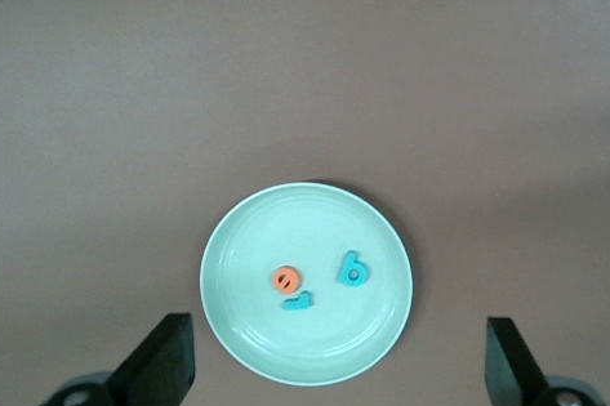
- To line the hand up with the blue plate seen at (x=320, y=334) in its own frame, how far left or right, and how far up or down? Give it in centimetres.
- left: 4.2 cm, down: 16.4 cm
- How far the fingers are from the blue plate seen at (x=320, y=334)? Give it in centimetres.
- 35.6 cm
